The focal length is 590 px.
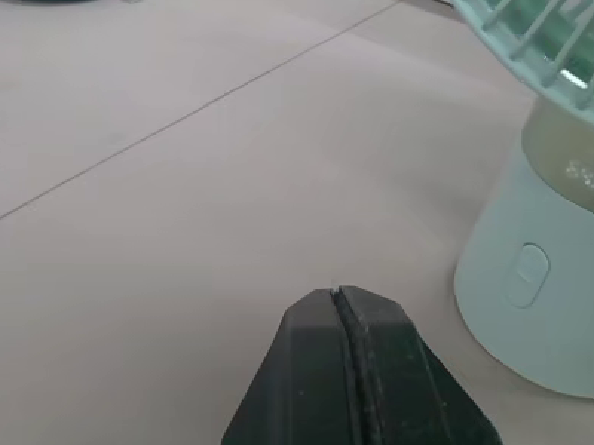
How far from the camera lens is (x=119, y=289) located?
0.200 metres

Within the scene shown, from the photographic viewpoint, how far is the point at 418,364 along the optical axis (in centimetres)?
6.9

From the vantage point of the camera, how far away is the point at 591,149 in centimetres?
14.5

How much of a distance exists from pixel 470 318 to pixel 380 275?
0.119ft

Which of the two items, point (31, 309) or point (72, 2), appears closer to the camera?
point (31, 309)

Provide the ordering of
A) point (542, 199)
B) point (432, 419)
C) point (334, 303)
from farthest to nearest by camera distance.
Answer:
point (542, 199)
point (334, 303)
point (432, 419)

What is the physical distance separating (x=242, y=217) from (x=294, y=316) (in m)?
0.159

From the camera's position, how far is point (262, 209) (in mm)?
241

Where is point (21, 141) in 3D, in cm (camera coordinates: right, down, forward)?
(-12.4, -3.6, 26.9)

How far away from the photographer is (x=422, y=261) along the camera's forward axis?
0.222 meters

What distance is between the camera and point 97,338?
0.183 m

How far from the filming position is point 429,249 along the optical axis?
22.8cm

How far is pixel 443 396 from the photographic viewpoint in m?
0.065

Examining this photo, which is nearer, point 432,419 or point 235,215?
point 432,419

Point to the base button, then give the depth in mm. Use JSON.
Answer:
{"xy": [527, 272], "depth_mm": 170}

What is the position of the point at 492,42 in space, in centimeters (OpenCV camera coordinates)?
(3.9, -3.6, 12.0)

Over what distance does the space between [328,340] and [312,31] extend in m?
0.347

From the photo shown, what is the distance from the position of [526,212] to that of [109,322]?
0.133 metres
